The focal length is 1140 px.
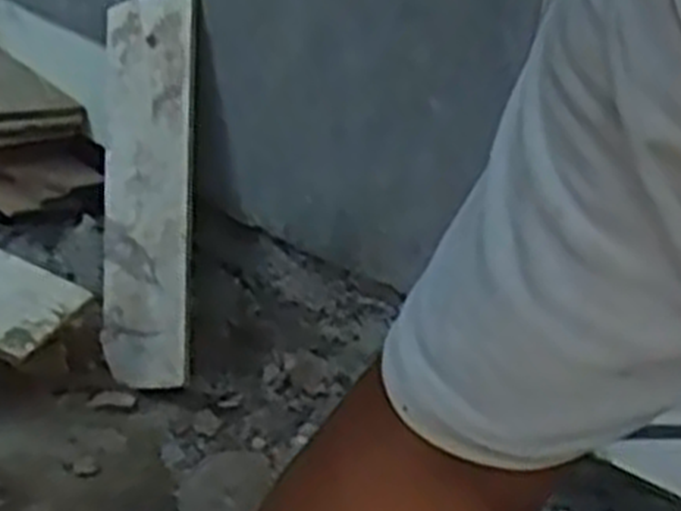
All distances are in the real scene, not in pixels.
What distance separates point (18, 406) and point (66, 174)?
0.776 feet

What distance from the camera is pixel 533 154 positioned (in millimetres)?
331

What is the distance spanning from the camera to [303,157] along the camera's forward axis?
2.729 ft

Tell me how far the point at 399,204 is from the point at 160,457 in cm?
24.4

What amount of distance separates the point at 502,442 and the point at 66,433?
19.69 inches

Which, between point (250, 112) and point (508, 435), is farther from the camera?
point (250, 112)

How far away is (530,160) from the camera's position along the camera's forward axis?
33.4cm

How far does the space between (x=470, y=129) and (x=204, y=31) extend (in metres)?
0.245

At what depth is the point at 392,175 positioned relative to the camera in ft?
2.579

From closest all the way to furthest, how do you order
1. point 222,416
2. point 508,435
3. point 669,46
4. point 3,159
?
point 669,46 < point 508,435 < point 222,416 < point 3,159

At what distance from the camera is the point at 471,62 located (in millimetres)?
724

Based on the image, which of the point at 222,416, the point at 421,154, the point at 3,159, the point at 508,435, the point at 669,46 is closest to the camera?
the point at 669,46

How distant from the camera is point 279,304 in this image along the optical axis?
91.7 centimetres

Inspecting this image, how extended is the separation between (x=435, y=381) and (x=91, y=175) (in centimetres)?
66.9

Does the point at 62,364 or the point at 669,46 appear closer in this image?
the point at 669,46

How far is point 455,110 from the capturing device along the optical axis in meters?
0.738

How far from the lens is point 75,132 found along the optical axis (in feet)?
3.237

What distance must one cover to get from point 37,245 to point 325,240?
276 mm

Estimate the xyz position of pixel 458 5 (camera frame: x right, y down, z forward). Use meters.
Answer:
(0.075, -0.160, 0.734)

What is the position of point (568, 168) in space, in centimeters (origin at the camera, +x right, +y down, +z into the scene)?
(6.4, -2.4, 31.9)

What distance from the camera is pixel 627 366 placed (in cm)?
33.5

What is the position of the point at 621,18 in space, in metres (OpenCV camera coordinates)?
(0.069, -0.058, 0.281)
